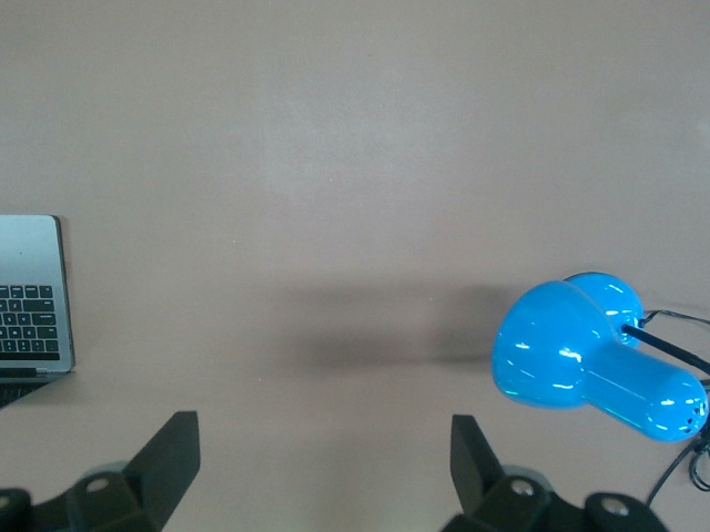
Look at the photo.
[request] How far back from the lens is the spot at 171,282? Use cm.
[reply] 56.8
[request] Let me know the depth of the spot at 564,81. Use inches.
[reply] 20.9
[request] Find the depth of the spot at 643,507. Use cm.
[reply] 9.6
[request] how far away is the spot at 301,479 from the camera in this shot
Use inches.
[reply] 24.1
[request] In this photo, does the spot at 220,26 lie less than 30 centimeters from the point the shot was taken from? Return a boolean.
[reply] False
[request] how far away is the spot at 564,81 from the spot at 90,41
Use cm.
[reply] 58.8
